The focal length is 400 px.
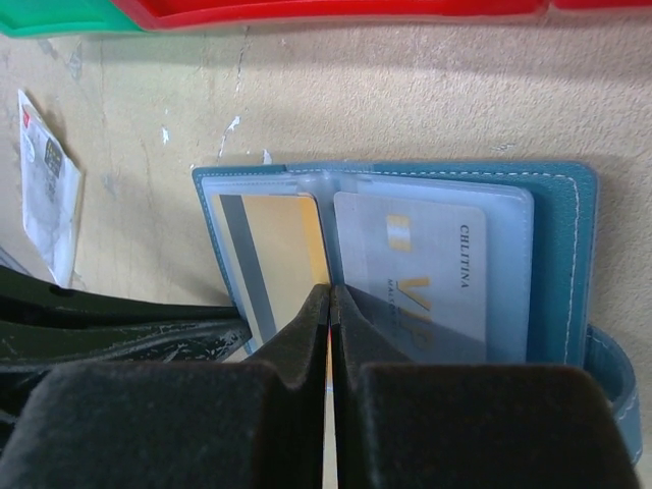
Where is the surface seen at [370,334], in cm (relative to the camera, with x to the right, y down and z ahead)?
(0.9, 2.0, 9.5)

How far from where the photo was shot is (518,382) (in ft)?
0.109

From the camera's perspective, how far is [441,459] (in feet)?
0.098

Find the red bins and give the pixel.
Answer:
(336,10)

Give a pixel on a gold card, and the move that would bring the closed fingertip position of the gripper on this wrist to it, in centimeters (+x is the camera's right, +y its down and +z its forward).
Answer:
(280,245), offset (-1.9, -1.8, 0.4)

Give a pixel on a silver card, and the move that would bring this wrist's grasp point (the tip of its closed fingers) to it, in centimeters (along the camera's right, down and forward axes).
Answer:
(429, 275), offset (2.9, -0.8, -3.2)

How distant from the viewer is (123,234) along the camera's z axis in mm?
268

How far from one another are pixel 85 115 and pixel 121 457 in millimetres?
270

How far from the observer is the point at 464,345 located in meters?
0.120

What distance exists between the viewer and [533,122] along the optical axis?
10.0 cm

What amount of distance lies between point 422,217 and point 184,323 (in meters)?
0.120

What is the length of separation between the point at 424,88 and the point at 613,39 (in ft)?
0.146

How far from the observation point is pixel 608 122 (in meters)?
0.091

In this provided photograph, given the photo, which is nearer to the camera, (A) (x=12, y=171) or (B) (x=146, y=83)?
(B) (x=146, y=83)

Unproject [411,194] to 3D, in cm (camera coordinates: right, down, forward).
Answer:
(2.2, -1.5, 11.0)

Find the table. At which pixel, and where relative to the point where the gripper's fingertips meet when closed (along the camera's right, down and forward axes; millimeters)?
(438, 92), offset (31, -60, -38)

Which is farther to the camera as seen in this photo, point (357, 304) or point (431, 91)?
point (357, 304)

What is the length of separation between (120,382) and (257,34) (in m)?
0.140

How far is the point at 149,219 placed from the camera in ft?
0.785

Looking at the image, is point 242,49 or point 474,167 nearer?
point 474,167

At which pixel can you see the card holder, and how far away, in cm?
(559, 260), 9.6 cm

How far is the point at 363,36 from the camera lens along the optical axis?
0.389 ft
